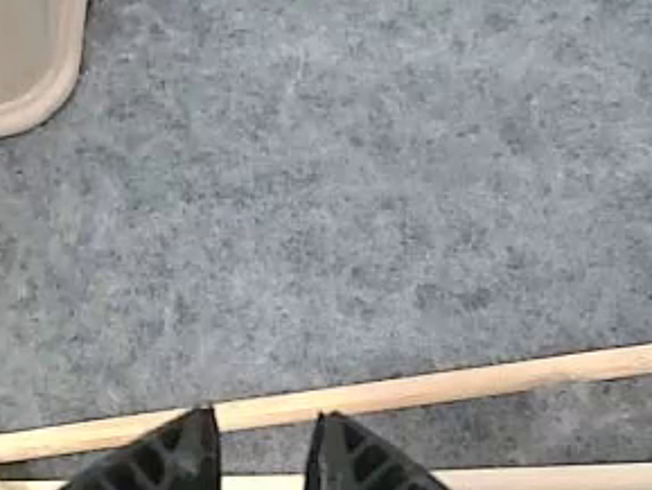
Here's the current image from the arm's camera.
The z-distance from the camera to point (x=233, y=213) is 0.212m.
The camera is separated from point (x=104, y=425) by 0.188m.
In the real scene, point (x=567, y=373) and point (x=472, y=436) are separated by 0.021m, point to point.
